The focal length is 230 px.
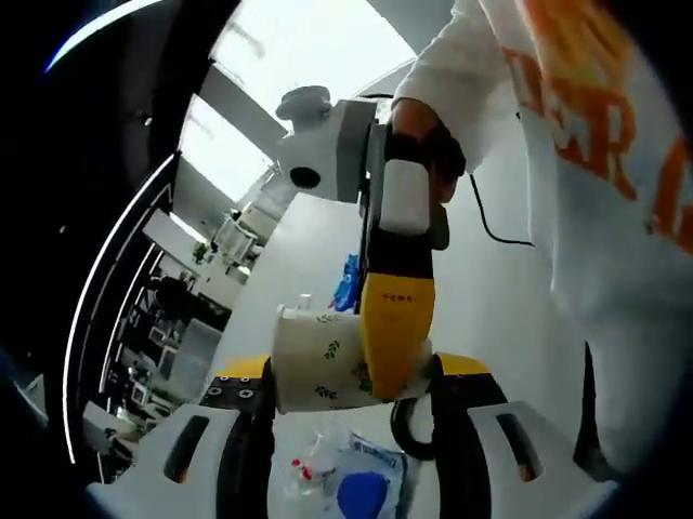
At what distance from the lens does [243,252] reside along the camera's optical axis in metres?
3.156

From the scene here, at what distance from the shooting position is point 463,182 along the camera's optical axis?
0.324 meters

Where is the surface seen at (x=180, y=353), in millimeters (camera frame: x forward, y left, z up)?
(783, 820, -454)

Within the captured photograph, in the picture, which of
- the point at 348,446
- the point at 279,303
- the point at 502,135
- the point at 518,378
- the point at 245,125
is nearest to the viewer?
the point at 518,378

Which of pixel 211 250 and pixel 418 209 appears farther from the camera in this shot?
pixel 211 250

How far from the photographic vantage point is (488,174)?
0.293m

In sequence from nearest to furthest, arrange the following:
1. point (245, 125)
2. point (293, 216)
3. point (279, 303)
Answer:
point (279, 303) → point (293, 216) → point (245, 125)

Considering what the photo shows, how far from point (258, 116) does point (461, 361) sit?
3229 millimetres

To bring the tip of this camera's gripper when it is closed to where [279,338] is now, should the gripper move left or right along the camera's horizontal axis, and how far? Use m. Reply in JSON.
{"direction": "left", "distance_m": 0.032}

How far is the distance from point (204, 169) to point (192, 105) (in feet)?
4.665

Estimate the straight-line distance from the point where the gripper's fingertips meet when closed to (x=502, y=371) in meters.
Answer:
0.148

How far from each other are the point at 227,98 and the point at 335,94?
152.3cm

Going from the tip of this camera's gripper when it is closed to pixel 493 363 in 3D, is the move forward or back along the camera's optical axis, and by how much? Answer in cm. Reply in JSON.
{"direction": "forward", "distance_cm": 4.0}

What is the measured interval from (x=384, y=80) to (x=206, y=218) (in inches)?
205.40

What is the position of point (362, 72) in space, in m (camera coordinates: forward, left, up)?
(1.755, -0.088, 1.859)

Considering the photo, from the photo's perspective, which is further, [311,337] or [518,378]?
[518,378]

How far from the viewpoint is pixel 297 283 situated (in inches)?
20.18

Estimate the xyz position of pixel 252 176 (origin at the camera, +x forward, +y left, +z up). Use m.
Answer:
(3.426, 1.692, 1.358)

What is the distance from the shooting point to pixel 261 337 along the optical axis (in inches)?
19.20

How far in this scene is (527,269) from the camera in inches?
7.33

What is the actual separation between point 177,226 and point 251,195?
2635mm

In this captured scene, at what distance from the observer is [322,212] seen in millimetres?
655

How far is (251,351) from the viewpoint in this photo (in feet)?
1.582

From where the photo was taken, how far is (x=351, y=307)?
13.57 inches

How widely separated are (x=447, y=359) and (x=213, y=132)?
13.277 ft

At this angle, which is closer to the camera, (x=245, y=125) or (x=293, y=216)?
(x=293, y=216)

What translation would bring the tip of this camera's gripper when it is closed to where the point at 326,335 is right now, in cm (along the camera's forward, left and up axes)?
(-2.1, 1.0, 1.3)
